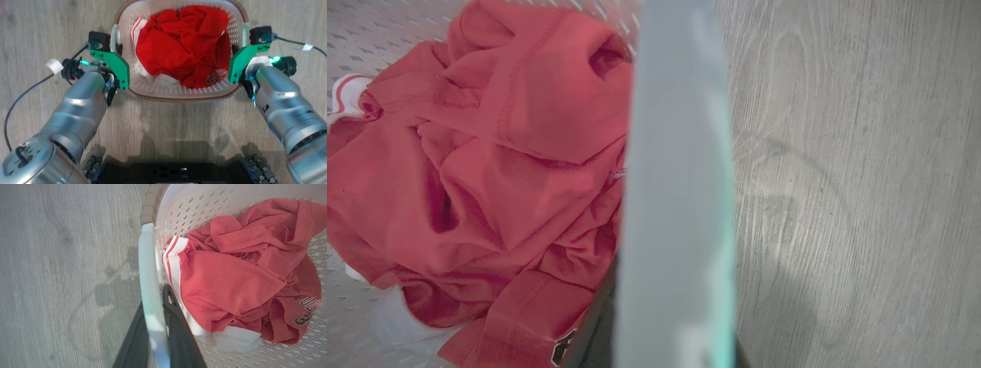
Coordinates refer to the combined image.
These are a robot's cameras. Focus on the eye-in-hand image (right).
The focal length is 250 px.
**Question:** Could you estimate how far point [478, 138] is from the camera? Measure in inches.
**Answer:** 5.6 inches.

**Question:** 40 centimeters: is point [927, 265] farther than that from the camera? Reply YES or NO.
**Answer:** NO.

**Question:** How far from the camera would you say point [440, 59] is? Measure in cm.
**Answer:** 15.5 centimeters.

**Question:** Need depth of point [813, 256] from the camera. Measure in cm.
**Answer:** 24.3 centimeters.

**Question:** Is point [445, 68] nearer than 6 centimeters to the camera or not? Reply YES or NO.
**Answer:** NO.

